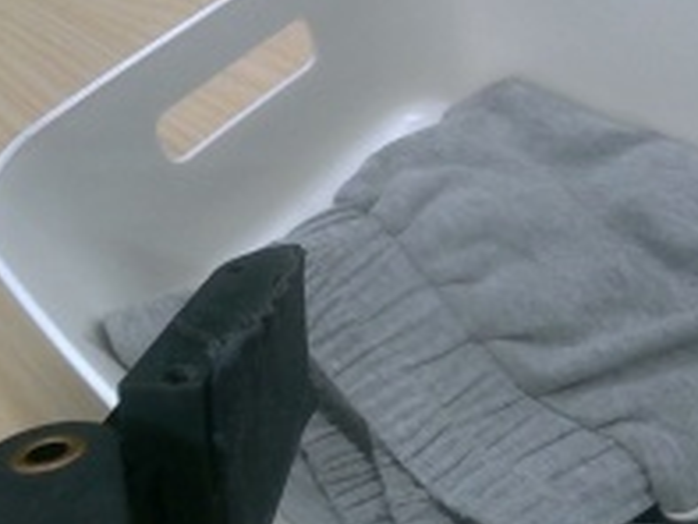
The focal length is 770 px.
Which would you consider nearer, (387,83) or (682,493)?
(682,493)

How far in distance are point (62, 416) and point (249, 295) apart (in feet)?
0.772

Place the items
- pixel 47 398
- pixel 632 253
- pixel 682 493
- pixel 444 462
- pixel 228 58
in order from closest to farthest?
pixel 682 493, pixel 444 462, pixel 632 253, pixel 228 58, pixel 47 398

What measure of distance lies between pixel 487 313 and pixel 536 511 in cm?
6.4

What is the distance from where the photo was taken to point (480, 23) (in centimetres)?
29.9

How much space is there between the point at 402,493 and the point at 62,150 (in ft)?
0.460

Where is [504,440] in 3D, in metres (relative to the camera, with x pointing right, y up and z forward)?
(0.044, -0.050, 0.212)

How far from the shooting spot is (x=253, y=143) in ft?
0.951

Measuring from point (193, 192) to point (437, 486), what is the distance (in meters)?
0.137

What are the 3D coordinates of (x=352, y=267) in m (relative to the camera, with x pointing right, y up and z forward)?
(0.002, -0.002, 0.236)

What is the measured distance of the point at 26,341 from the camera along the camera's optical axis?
310mm

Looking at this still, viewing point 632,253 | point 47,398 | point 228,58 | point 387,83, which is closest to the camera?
point 632,253

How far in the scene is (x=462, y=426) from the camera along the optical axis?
21.7cm

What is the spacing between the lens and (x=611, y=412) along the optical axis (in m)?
0.202

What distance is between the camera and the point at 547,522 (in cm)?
18.1

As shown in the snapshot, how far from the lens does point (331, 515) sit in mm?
223

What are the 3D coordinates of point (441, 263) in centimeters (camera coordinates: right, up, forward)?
(2.9, -0.1, 23.5)

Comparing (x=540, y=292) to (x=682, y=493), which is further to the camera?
(x=540, y=292)

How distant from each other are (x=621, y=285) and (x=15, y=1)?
15.39 inches

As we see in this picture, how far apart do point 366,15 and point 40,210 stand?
5.47 inches

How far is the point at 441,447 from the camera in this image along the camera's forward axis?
214 millimetres

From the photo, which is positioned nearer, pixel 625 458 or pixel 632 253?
pixel 625 458

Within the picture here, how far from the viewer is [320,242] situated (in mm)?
239
